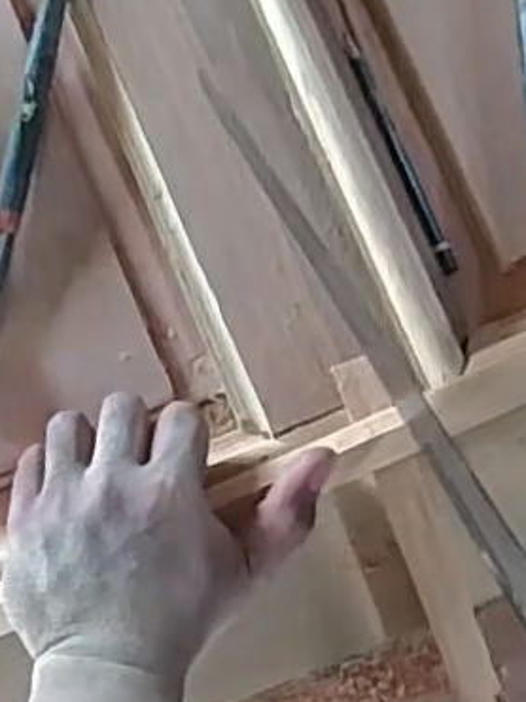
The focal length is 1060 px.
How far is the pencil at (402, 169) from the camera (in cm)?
51.5
